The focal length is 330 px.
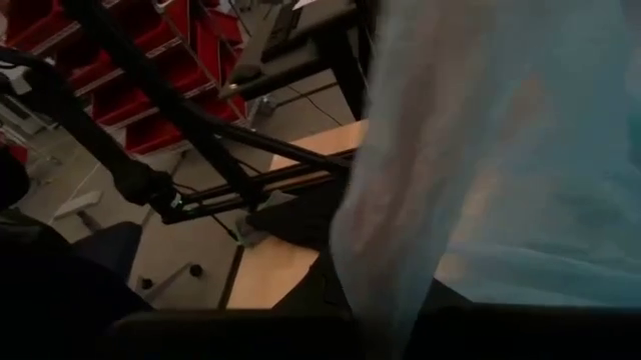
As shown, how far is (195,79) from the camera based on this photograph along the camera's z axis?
2180mm

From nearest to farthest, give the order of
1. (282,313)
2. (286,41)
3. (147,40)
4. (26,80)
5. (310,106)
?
(282,313)
(26,80)
(286,41)
(147,40)
(310,106)

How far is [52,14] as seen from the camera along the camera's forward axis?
1.900 m

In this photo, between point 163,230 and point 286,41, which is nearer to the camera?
point 286,41

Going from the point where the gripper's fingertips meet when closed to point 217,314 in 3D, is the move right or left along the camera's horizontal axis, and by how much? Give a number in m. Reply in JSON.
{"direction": "left", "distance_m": 0.022}

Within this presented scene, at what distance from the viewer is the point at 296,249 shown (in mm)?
582

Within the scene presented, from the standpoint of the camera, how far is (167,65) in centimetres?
217.9

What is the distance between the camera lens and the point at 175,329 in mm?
36

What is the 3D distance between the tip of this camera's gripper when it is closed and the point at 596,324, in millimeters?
77

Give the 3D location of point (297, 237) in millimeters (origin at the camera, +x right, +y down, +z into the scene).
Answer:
(-44, 99, 580)

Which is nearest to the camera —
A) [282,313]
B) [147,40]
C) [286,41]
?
[282,313]

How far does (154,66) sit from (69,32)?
81.96 inches

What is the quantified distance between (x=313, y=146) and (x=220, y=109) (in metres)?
1.810

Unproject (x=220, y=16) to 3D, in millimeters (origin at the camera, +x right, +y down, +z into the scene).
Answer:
(-806, -1310, 2551)

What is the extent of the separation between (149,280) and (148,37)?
4.853 ft

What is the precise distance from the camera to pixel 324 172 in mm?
642

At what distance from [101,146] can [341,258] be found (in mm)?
721

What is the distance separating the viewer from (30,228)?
1.389 meters

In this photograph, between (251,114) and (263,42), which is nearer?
(263,42)

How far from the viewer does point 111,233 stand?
5.055ft

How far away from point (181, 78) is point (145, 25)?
36.4 centimetres

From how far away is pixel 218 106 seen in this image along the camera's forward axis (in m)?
2.334

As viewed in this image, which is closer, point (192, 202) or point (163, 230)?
point (192, 202)

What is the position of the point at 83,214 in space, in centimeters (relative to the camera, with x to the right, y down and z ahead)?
(-115.4, 15.7, 155.2)

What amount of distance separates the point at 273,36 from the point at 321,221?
776mm

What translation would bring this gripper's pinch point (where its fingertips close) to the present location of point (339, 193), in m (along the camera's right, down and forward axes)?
(0.019, 0.002, 0.481)

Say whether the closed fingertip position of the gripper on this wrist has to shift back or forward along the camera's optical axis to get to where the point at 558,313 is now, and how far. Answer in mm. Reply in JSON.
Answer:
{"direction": "back", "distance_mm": 74}
